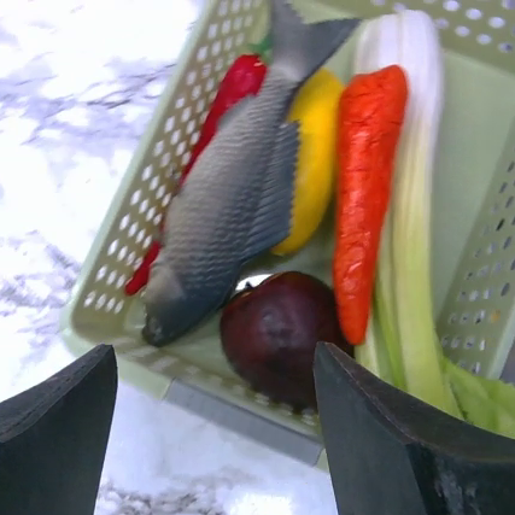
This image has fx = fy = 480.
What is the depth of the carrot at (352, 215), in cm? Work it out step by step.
Actual size: about 12.1 cm
Endpoints: (337, 304), (378, 70)
Size in the image = sqrt((378 - 337)^2 + (304 - 70)^2) = 238 px
Distance from the camera = focal length * actual size / size in the image = 480 * 12.1 / 238 = 24.4 cm
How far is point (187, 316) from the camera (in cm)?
27.1
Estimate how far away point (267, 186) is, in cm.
25.2
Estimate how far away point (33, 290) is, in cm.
32.3
